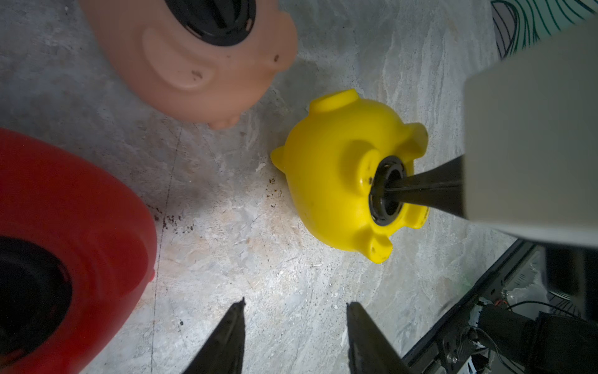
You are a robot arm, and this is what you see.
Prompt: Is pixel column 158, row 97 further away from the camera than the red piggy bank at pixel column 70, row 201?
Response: yes

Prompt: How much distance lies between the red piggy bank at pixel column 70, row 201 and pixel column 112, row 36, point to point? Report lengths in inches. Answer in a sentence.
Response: Taking depth into account, the red piggy bank at pixel column 70, row 201 and pixel column 112, row 36 are 2.8 inches apart.

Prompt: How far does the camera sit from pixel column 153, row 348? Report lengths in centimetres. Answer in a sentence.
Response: Pixel column 153, row 348 lies at roughly 16.6 centimetres from the camera.

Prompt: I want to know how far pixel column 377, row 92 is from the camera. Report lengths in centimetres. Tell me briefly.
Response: The depth of pixel column 377, row 92 is 26.9 centimetres.

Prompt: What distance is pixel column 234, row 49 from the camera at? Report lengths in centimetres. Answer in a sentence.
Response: The distance between the lens and pixel column 234, row 49 is 10.5 centimetres.

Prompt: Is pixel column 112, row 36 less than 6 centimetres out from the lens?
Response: no

